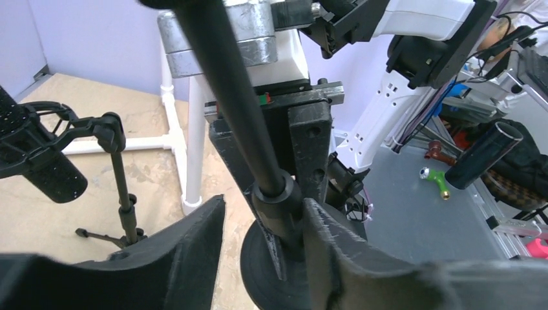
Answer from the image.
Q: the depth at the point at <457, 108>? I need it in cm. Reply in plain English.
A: From the lens, the point at <457, 108> is about 126.0 cm away.
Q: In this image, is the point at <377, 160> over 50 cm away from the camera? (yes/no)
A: Yes
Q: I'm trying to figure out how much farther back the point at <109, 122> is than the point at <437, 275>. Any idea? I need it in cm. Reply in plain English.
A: The depth of the point at <109, 122> exceeds that of the point at <437, 275> by 21.8 cm.
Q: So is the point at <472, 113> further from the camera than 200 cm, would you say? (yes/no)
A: No
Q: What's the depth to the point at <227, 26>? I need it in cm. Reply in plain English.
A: Along the camera's viewing axis, the point at <227, 26> is 6.1 cm out.
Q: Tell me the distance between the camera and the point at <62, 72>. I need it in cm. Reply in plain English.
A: The point at <62, 72> appears at a camera distance of 76.7 cm.
